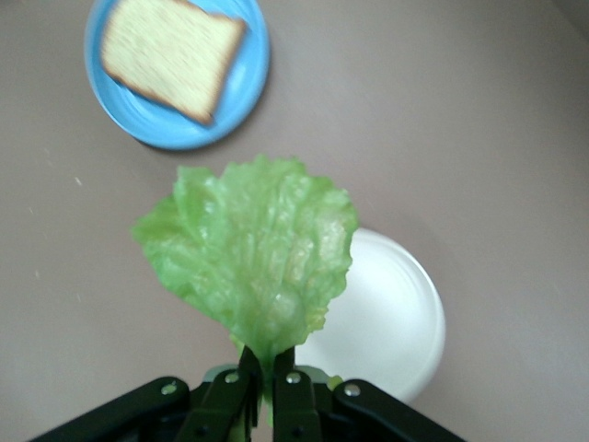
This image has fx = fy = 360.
the surface at (421, 273) depth (from camera)	0.363 meters
depth excess of the surface at (348, 284) over the ruffled green lettuce leaf @ (253, 261)	0.251 meters
d_depth(the surface at (206, 355), the surface at (478, 21))	0.066 meters
